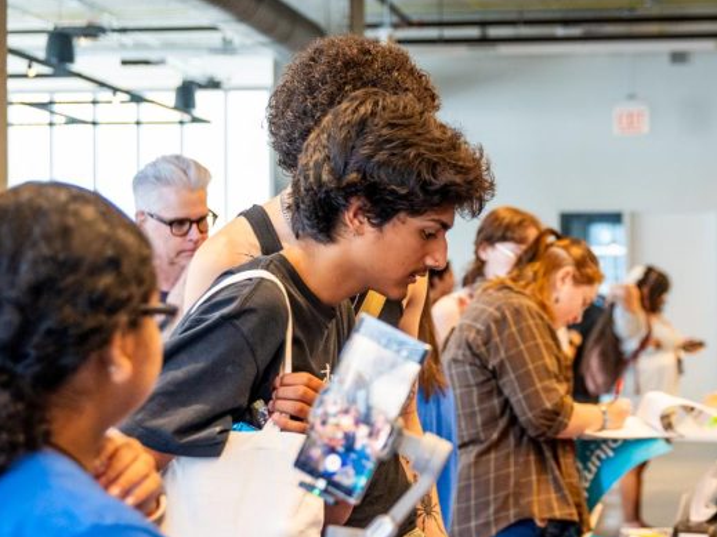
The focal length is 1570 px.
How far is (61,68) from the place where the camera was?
49.7ft

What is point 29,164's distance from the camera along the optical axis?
20.8 meters

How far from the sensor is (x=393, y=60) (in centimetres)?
226

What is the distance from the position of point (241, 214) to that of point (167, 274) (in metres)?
1.76

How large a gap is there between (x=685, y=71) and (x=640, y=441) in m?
12.2

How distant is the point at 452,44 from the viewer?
1555cm

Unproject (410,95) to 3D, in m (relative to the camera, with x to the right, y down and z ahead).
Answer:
(0.07, -0.22, 2.02)

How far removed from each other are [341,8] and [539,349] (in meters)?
10.7

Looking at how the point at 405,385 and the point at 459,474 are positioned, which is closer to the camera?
the point at 405,385

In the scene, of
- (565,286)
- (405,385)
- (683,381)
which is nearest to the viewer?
(405,385)

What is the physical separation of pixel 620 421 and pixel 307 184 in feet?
10.2

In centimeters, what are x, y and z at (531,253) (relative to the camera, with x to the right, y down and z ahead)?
(48, -4, 435)

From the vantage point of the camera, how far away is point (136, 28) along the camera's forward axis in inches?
625

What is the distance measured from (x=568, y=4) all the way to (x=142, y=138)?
6738mm

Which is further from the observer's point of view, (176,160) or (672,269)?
(672,269)

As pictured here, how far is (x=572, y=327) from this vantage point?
9794 mm

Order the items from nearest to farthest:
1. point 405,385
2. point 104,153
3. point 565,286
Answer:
1. point 405,385
2. point 565,286
3. point 104,153

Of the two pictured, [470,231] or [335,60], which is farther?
[470,231]

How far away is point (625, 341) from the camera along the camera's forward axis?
11.0 m

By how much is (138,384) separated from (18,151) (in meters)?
20.2

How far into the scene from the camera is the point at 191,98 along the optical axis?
1841 centimetres

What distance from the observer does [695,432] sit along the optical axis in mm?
5808

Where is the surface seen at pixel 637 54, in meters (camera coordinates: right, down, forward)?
(3.02, -2.32, 16.93)
